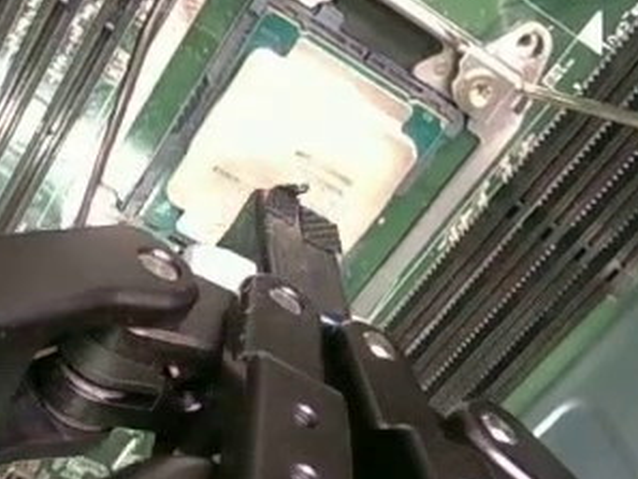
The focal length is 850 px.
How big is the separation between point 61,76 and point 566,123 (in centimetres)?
10.6

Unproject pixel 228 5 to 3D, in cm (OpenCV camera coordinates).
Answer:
(-1.8, -4.7, 17.2)

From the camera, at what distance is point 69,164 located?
18.1 cm

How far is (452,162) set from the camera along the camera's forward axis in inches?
7.54

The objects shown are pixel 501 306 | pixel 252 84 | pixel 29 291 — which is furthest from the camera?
pixel 501 306

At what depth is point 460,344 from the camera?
21.2 centimetres

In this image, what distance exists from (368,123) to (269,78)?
2.2 centimetres

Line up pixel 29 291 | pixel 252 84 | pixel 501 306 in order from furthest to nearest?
pixel 501 306
pixel 252 84
pixel 29 291

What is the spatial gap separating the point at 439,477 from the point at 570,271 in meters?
0.117

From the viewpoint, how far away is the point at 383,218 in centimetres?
19.5

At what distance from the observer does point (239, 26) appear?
17.1cm

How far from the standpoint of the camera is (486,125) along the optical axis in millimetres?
188

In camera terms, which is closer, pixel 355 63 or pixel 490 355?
pixel 355 63

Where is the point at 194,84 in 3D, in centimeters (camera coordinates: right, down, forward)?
(-2.6, -3.2, 17.7)

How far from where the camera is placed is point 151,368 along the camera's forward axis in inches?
4.43

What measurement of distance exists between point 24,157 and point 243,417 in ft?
0.360

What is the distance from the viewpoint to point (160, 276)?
0.114 metres

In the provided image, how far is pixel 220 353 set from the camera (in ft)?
0.383

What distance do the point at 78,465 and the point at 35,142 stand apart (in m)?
0.094

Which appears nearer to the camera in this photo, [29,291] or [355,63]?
[29,291]

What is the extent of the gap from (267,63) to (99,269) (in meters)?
0.077

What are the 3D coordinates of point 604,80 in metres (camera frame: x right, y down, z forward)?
(0.059, -0.033, 0.186)

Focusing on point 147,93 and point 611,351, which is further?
point 611,351
